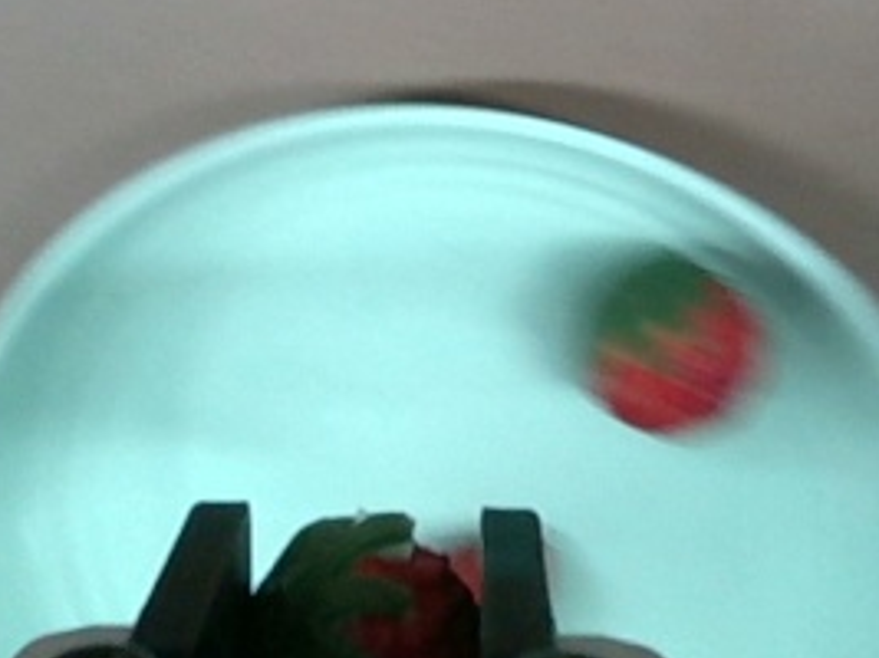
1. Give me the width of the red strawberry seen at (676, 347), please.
Approximately 28 millimetres.
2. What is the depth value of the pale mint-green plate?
Approximately 255 millimetres.
